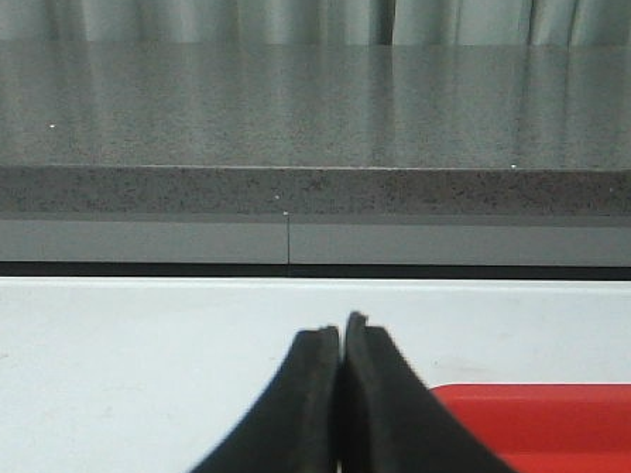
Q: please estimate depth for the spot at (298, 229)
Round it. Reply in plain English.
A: 57 cm from the camera.
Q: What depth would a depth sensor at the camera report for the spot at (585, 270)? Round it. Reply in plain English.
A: Maybe 57 cm.
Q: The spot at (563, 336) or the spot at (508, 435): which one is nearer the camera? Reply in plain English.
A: The spot at (508, 435) is the nearer one.
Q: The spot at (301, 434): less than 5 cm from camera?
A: No
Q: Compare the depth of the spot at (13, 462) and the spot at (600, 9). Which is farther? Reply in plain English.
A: That would be the spot at (600, 9).
